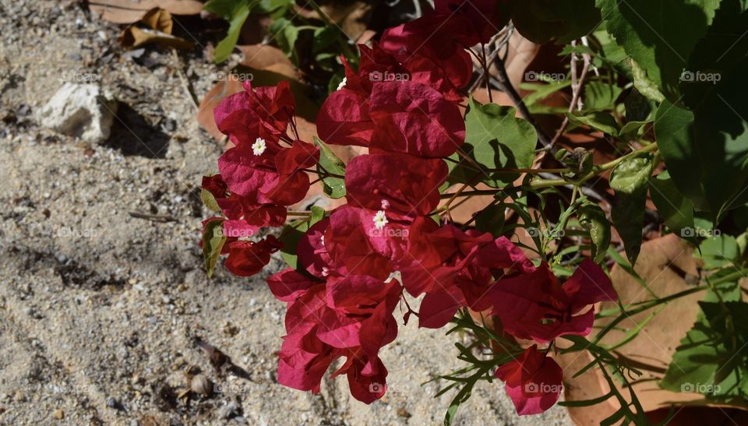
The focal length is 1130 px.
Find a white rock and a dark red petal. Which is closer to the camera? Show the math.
White rock: at (80, 112), depth: about 59.1 cm
Dark red petal: at (395, 183), depth: about 37.9 cm
Depths: 37.9 < 59.1
Answer: dark red petal
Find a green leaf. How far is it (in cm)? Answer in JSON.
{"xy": [630, 201], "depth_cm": 41.0}
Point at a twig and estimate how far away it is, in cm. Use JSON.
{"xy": [574, 96], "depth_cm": 53.5}
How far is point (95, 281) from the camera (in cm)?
54.8
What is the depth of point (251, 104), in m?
0.41
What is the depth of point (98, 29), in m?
0.66
